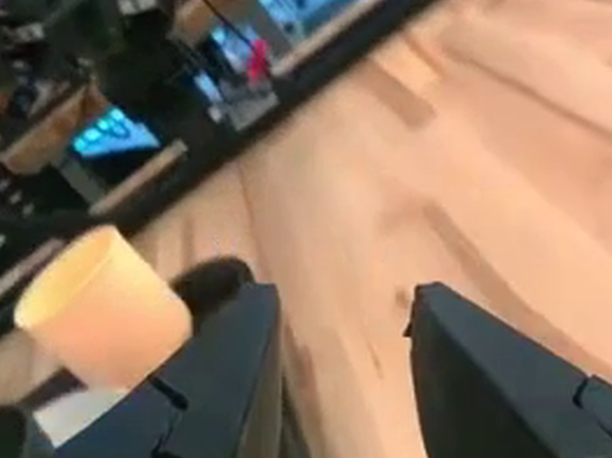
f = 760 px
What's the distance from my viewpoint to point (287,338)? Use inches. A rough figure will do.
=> 18
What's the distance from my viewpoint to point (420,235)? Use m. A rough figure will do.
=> 0.45
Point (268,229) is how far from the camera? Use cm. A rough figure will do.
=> 59
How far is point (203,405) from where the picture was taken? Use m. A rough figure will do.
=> 0.07
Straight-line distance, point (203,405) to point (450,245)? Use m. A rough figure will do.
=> 0.37
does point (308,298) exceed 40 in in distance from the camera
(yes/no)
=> No.
